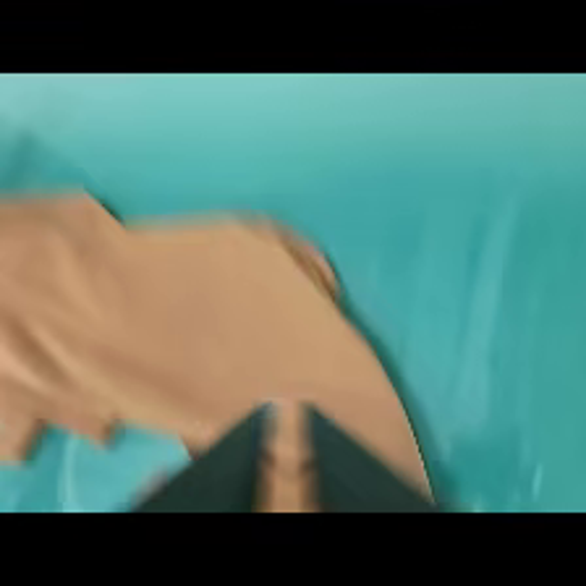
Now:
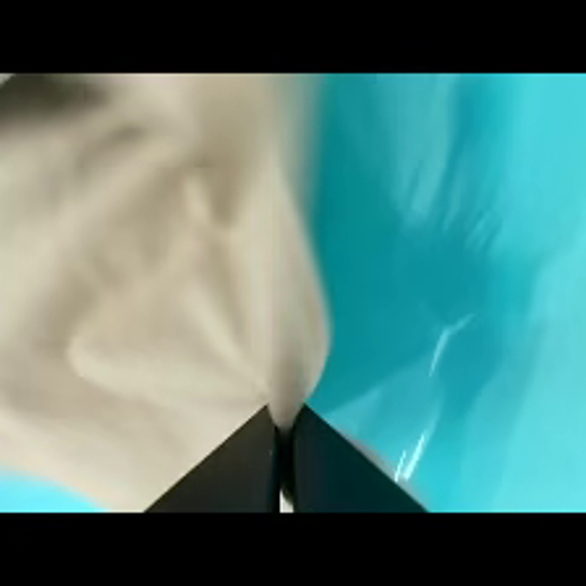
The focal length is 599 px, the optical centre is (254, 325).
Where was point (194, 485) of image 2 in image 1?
on the gripper
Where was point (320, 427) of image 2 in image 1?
on the gripper
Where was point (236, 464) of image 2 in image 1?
on the gripper
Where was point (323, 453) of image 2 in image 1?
on the gripper
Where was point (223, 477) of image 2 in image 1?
on the gripper
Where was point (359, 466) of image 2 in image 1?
on the gripper
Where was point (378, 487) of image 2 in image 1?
on the gripper
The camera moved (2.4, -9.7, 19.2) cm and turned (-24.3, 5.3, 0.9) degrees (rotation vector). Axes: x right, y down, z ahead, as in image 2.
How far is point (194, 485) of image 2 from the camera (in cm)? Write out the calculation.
In image 1: it moves with the camera, so can't triangulate
Depth by eye ≈ 11.5 cm
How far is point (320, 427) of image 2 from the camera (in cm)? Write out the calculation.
In image 1: it moves with the camera, so can't triangulate
Depth by eye ≈ 14.3 cm
